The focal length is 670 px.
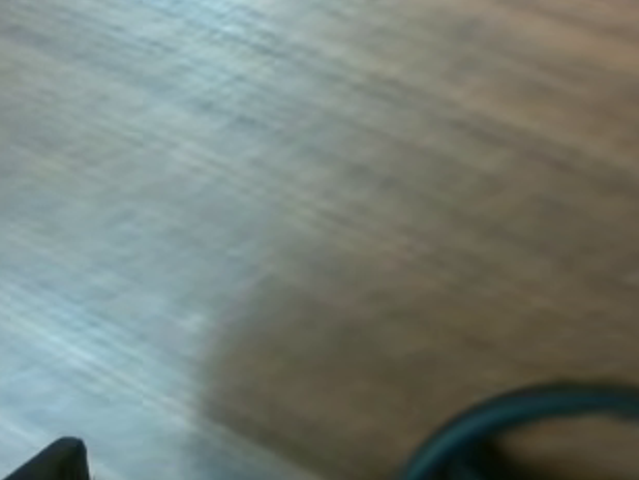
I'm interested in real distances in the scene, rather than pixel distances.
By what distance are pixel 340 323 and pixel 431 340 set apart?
14mm

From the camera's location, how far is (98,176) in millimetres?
109

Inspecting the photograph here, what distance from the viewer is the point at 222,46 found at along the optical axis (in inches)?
3.93

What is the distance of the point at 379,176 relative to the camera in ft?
0.32

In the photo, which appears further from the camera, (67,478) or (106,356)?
(106,356)

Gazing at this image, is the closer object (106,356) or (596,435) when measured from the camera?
(596,435)

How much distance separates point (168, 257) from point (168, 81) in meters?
0.03

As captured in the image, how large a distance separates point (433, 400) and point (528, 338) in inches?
0.64

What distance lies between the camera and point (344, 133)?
9.7cm

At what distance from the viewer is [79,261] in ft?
0.37

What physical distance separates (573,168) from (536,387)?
3.0 cm

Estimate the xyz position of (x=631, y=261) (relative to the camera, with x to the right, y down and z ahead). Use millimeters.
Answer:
(40, 3, 89)

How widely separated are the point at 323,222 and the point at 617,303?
1.61 inches

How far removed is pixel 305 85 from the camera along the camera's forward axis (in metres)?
0.10

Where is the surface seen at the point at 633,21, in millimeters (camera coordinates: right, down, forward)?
(38, -27, 85)

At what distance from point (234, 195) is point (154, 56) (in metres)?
0.03

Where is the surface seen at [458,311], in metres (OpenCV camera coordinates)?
(0.019, 0.010, 0.096)

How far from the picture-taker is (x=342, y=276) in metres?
0.10

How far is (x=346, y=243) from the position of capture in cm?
9.9

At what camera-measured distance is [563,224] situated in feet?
0.30
